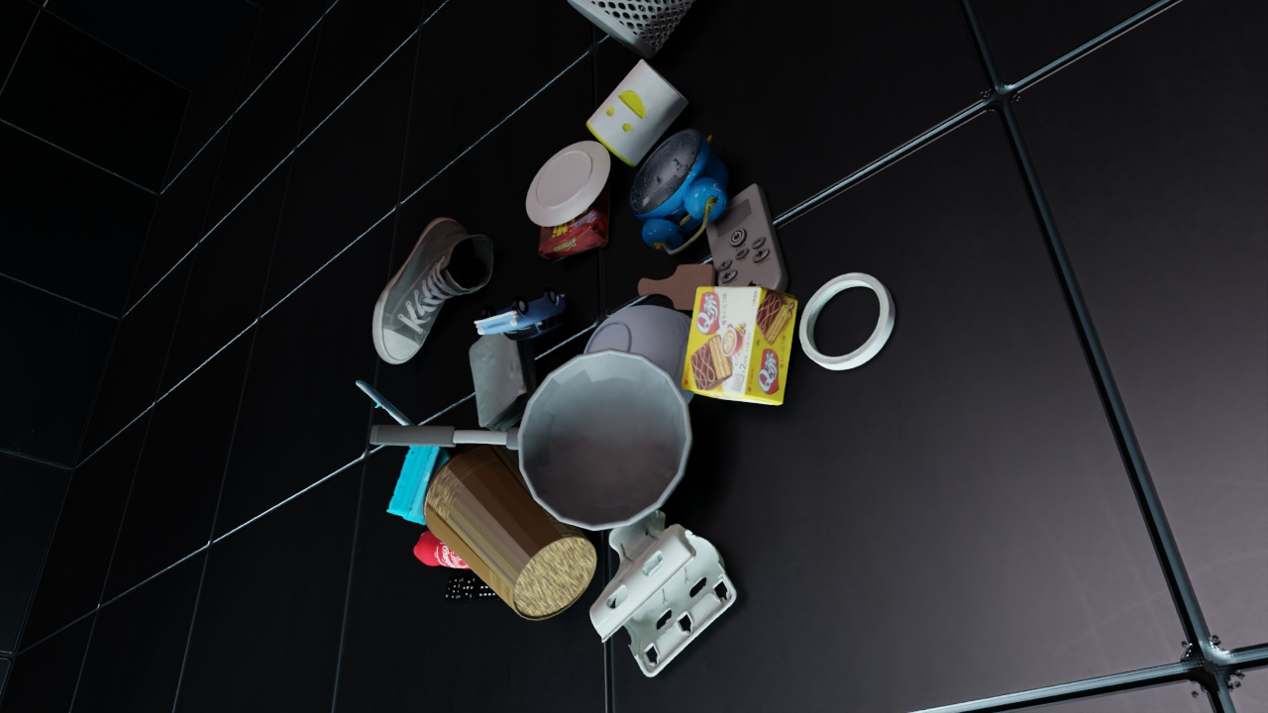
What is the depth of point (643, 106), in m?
1.099
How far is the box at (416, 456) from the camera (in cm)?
109.2
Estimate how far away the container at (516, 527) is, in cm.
96.7
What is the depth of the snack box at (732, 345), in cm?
87.1
